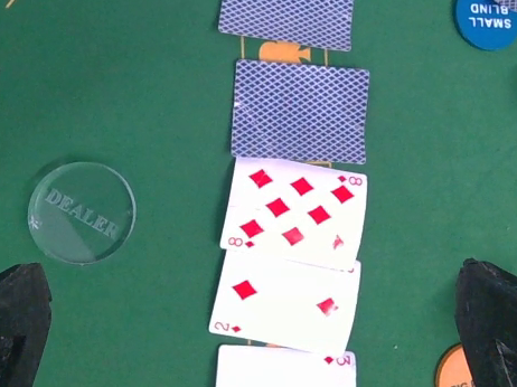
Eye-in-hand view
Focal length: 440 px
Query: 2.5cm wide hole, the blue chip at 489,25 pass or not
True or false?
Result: false
